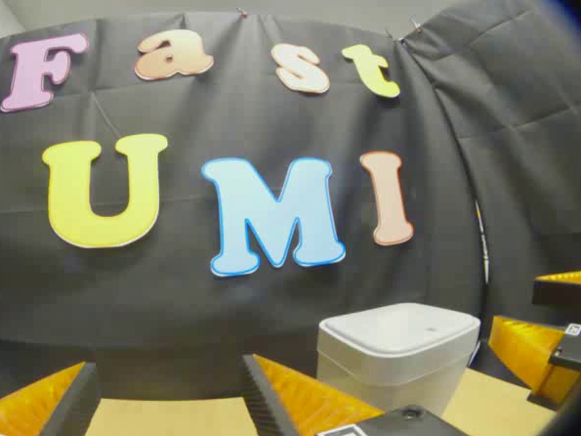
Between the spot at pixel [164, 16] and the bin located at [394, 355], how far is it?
39.1 inches

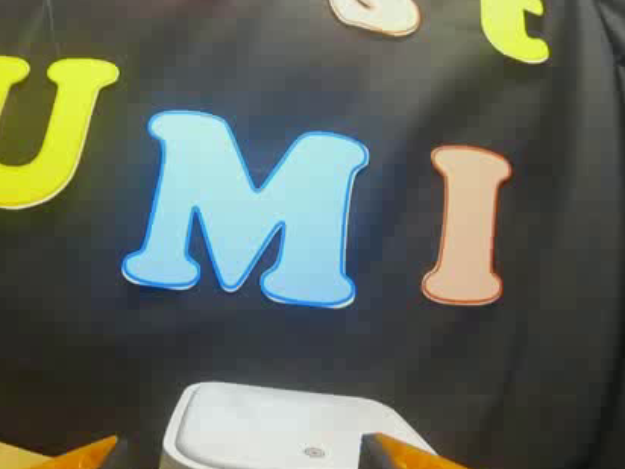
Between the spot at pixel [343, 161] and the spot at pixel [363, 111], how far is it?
4.2 inches

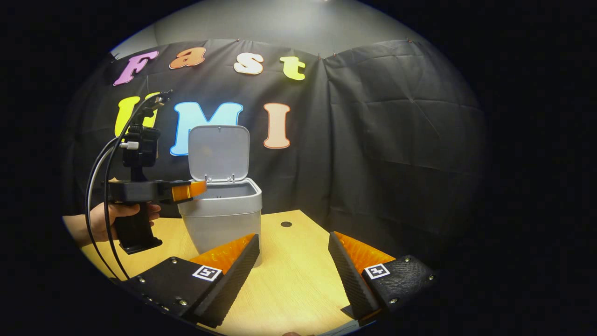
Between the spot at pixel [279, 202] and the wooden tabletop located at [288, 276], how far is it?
21.6 inches

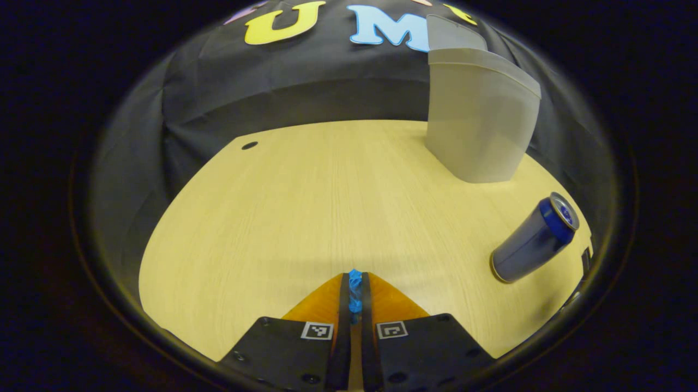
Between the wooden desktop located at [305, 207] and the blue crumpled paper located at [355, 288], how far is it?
6.6 inches

